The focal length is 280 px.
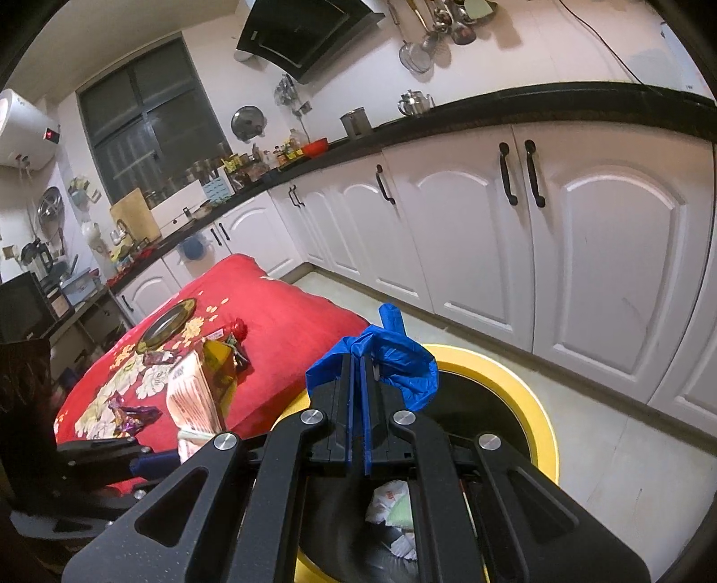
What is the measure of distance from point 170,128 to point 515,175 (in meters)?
2.578

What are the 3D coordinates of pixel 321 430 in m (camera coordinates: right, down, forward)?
(-0.011, 0.042, 0.076)

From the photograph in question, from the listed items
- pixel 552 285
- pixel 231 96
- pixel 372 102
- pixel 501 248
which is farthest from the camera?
pixel 231 96

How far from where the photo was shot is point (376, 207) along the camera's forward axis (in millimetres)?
871

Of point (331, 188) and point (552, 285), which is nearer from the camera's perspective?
point (552, 285)

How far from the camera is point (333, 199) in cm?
107.1

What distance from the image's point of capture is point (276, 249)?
1797 millimetres

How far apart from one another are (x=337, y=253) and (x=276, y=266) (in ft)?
2.081

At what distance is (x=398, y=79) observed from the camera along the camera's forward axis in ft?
3.307

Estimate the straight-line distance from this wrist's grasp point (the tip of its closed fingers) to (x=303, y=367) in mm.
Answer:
173

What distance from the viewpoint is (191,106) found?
65.04 inches

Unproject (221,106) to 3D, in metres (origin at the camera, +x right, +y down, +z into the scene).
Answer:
(-1.162, -1.619, 1.744)

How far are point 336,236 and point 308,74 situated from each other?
1183 millimetres

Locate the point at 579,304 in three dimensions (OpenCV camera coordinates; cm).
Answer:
(47.2, 2.2, 44.0)

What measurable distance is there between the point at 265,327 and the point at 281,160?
6.818 ft

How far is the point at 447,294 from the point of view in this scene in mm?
843

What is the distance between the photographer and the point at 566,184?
341 millimetres

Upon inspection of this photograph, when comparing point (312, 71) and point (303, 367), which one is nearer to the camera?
point (303, 367)

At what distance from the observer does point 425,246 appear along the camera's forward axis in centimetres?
79.2

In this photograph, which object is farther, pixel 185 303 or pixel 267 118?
pixel 267 118

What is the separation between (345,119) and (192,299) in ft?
3.537

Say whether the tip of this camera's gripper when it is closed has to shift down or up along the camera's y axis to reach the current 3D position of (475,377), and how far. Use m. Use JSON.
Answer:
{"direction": "down", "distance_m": 0.045}

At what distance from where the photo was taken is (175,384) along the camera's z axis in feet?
0.398

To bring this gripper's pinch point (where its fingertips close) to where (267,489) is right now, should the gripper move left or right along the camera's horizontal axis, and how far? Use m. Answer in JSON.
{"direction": "left", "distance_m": 0.022}

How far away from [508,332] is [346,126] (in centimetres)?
114.2

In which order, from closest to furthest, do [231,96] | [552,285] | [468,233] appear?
[552,285], [468,233], [231,96]

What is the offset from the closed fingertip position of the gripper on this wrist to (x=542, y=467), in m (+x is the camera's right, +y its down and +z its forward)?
(0.140, 0.095, 0.012)
